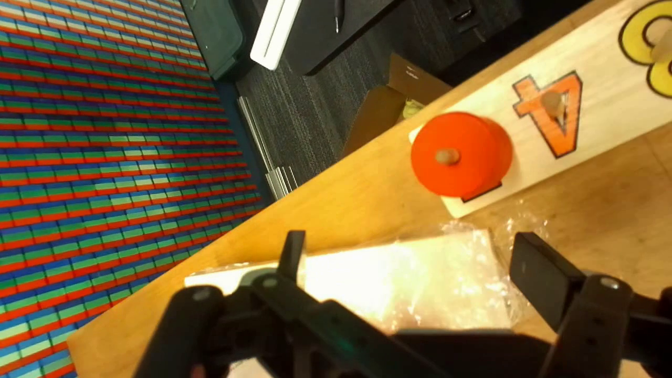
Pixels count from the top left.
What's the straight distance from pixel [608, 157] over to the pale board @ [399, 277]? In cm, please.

11.7 cm.

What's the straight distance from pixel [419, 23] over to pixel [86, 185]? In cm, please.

93.0 cm.

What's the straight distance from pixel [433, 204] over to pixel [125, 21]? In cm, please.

121.5 cm.

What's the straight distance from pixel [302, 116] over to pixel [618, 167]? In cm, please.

119.3 cm.

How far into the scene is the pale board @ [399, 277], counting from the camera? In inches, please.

8.5 in.

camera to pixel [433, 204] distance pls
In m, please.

0.219 m.

